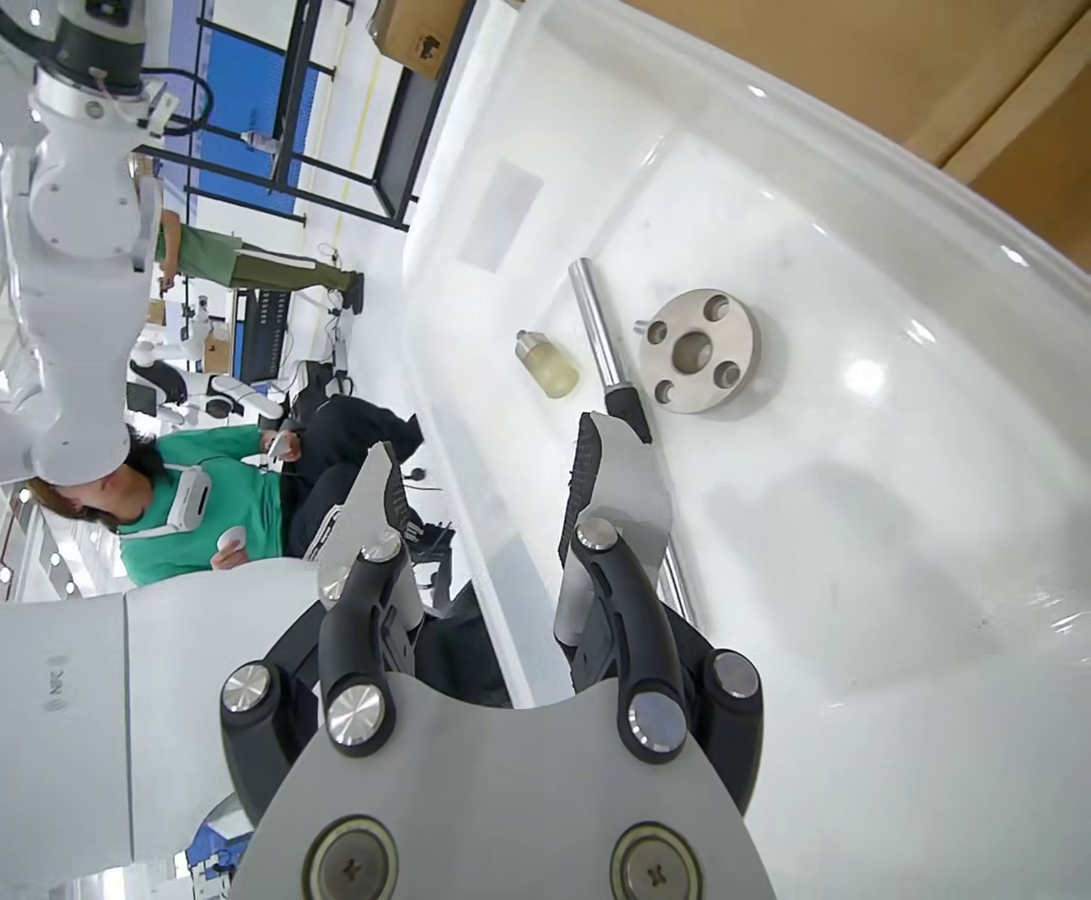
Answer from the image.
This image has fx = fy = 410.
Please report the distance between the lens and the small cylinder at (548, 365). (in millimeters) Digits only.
274

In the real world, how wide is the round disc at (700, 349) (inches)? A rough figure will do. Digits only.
2

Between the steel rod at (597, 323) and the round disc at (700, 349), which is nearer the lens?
round disc

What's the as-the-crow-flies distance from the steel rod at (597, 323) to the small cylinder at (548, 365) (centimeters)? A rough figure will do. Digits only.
4

